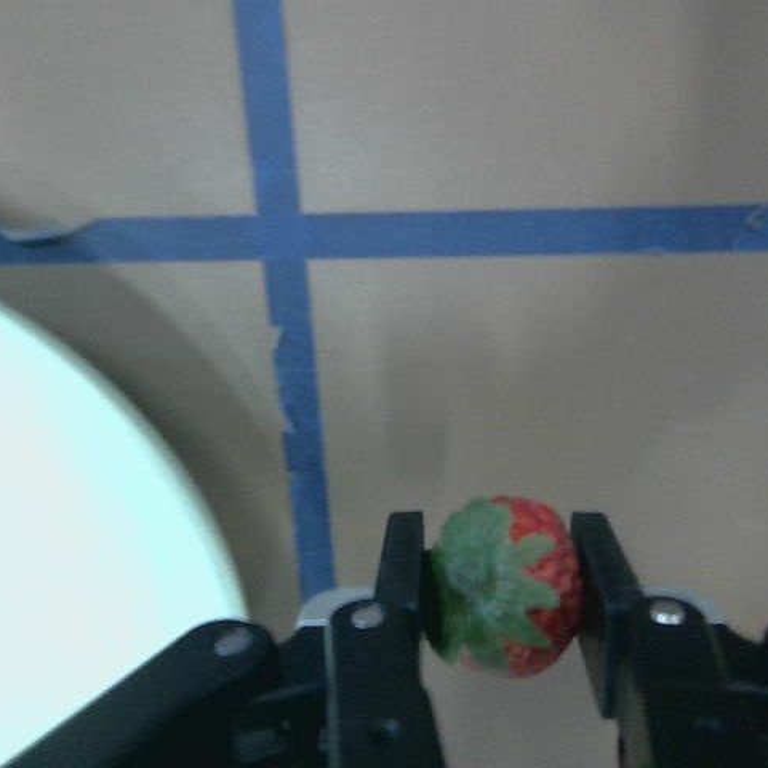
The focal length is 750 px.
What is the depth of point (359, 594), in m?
0.122
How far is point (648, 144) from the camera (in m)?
0.150
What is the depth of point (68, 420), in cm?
16.6
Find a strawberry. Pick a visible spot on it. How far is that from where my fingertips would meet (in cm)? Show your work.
Where the fingertips would meet: pixel (498, 562), depth ≈ 15.9 cm
Strawberry: pixel (504, 559), depth ≈ 12.7 cm
Ahead = object depth - fingertip depth = 12.7 - 15.9 = -3.2 cm
Right of the fingertips ≈ -0.1 cm
Down from the fingertips ≈ -0.8 cm
Straight-line distance = √(ahead² + right² + down²) = √((-3.2)² + (-0.1)² + (-0.8)²) = 3.3 cm
